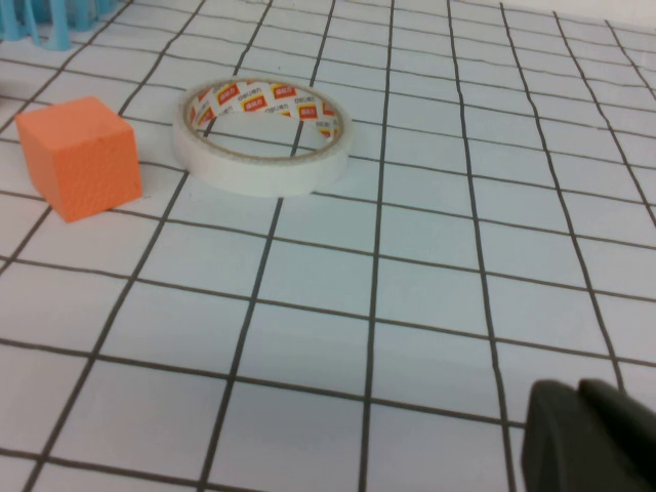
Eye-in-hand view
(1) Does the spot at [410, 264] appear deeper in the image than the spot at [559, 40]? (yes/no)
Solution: No
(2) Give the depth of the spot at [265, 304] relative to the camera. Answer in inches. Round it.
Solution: ~10 inches
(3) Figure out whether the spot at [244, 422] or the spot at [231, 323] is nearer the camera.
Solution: The spot at [244, 422]
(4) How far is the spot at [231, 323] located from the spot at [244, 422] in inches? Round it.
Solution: ~2 inches
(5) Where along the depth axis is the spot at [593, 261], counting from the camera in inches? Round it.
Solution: ~12 inches
